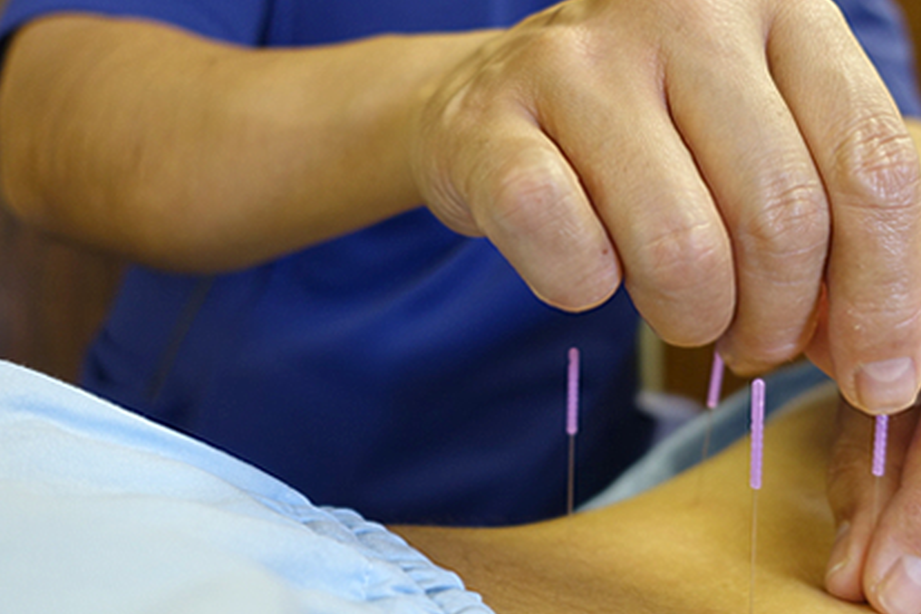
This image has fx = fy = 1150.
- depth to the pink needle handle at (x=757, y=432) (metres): 0.23
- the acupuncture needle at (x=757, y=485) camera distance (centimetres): 23
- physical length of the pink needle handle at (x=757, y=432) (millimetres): 21
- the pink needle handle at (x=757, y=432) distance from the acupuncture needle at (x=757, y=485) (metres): 0.01
